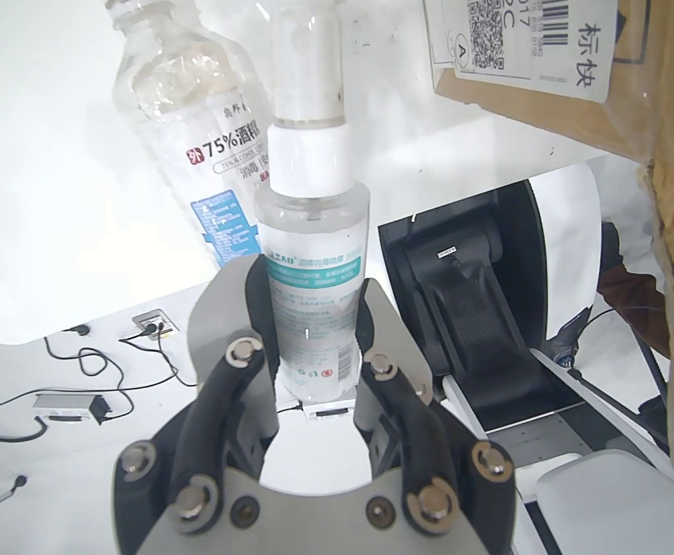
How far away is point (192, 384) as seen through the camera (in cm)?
123.4

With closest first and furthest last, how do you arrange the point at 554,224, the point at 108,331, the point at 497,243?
the point at 554,224
the point at 497,243
the point at 108,331

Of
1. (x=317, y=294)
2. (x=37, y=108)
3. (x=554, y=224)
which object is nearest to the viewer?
(x=317, y=294)

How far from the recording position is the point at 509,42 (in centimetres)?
12.0

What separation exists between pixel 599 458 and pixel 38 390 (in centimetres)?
175.3

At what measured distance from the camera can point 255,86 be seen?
199mm

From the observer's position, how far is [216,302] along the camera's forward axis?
0.101m

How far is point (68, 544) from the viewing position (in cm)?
205.0

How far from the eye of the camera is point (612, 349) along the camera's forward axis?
1.395 metres

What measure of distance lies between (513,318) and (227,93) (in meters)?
0.744

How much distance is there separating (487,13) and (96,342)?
53.36 inches

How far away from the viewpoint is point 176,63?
0.483ft

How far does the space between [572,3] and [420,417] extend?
12.1 cm

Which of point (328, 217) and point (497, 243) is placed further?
point (497, 243)

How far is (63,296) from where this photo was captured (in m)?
0.268

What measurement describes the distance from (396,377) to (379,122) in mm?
187

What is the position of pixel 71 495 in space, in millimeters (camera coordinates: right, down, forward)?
(-1590, 1314, 1679)

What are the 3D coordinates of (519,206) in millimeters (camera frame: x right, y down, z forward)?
(347, -136, 623)

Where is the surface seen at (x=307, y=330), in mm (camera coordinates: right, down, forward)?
(-11, 20, 122)

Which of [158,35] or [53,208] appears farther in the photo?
[53,208]

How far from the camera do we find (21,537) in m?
1.948

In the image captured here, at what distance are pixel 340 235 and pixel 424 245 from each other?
0.661m

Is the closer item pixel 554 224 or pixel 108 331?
pixel 554 224
